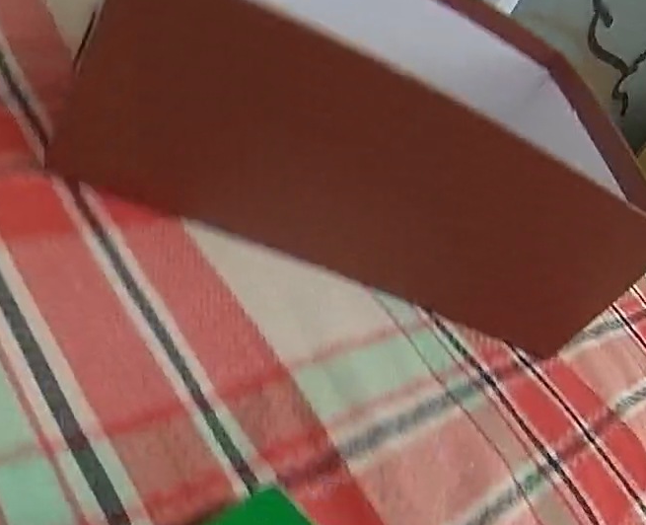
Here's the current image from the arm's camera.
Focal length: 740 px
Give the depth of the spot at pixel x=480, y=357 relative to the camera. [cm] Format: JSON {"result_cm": 34.6}
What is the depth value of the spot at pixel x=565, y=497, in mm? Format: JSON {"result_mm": 297}
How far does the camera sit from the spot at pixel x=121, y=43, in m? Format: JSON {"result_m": 0.244}
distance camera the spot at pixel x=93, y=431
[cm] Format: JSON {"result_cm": 20.6}
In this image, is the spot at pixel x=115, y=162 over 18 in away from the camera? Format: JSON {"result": false}
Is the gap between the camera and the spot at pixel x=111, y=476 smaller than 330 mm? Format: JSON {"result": true}
